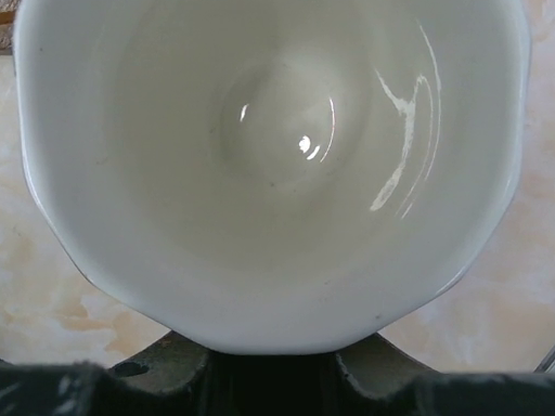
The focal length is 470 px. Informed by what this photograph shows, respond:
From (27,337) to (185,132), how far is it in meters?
0.154

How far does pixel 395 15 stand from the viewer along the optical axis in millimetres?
86

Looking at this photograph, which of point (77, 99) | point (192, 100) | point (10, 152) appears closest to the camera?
point (77, 99)

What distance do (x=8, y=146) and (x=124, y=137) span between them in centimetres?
13.6

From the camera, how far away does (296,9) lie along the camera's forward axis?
0.101m

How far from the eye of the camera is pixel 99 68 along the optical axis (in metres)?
0.079

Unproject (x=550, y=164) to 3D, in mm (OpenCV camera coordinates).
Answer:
(117, -19, 198)

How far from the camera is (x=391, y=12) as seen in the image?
0.283ft

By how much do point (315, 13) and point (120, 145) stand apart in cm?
5.0

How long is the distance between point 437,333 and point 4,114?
20.6 cm

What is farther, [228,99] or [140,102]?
[228,99]

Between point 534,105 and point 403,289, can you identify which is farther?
point 534,105

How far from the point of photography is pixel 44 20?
0.072 meters

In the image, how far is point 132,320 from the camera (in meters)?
0.204

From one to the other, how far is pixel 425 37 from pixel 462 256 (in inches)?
1.52

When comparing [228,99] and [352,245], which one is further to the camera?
[228,99]

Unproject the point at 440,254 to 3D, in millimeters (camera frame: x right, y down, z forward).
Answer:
(27, 8, 78)

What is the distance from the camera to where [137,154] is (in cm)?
8.7

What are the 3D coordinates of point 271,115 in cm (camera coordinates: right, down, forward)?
(-0.1, -2.4, 12.4)

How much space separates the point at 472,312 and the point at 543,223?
0.050 meters

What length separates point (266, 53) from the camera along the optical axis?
0.374ft

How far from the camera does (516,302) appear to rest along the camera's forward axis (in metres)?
0.207

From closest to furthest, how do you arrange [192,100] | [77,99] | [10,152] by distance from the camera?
[77,99]
[192,100]
[10,152]
